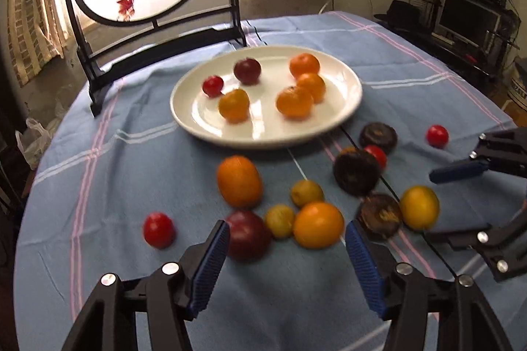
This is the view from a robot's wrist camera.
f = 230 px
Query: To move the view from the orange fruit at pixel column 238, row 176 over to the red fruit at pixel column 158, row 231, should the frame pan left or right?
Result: left
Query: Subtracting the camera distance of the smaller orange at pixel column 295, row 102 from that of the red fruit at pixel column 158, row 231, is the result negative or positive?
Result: negative
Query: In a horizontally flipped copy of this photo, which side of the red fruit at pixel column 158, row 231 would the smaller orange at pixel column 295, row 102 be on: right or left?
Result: left
